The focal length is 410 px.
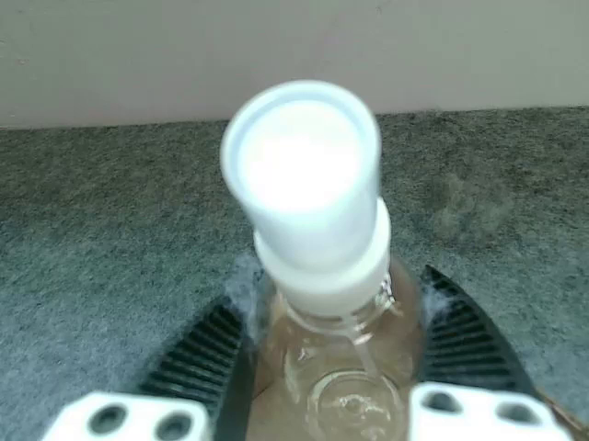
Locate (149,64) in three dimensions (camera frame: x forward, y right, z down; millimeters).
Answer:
(264, -91, -97)

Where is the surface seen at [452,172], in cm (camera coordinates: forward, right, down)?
(25.1, 9.6, -2.8)

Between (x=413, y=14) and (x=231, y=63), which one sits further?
(x=231, y=63)

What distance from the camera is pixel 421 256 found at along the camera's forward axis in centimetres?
21.4

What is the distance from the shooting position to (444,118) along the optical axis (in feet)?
0.94

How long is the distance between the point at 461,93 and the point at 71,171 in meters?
0.28

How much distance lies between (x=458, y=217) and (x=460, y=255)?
2.6 cm

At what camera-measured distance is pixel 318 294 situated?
9.1 centimetres

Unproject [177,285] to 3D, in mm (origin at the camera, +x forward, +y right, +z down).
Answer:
(228, -64, 37)

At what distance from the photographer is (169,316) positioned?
216 millimetres

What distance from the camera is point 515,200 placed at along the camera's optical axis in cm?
22.9

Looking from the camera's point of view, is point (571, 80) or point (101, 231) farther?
point (101, 231)

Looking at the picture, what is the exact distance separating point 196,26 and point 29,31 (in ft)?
0.36

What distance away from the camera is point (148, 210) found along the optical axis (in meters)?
0.27

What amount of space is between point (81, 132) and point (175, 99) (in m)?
0.12

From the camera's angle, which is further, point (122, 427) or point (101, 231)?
point (101, 231)

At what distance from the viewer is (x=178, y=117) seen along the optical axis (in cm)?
29.2

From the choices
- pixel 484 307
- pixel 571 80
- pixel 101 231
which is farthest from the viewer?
pixel 101 231

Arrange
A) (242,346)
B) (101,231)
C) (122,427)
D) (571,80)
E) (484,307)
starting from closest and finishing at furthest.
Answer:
(122,427)
(242,346)
(484,307)
(571,80)
(101,231)

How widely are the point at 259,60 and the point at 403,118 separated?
10.9 cm

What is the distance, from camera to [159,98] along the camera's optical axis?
282 millimetres

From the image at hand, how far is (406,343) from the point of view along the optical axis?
0.11m

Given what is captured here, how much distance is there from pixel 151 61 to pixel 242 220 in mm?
116
